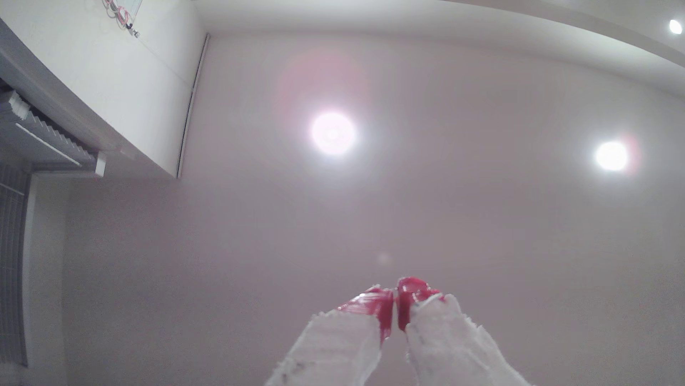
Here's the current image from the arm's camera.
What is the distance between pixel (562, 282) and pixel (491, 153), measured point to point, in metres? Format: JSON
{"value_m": 0.389}
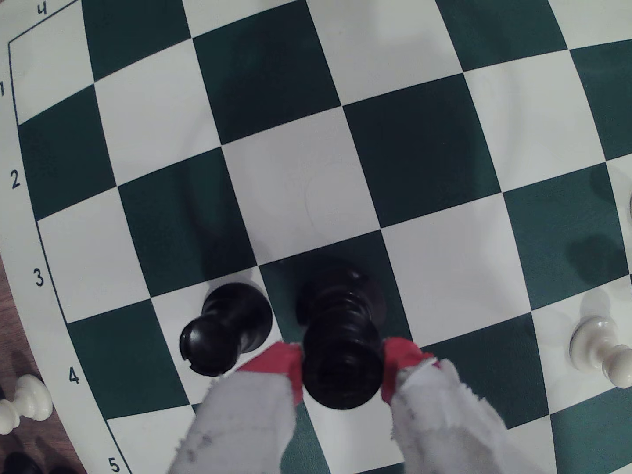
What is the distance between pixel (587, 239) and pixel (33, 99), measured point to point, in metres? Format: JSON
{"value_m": 0.188}
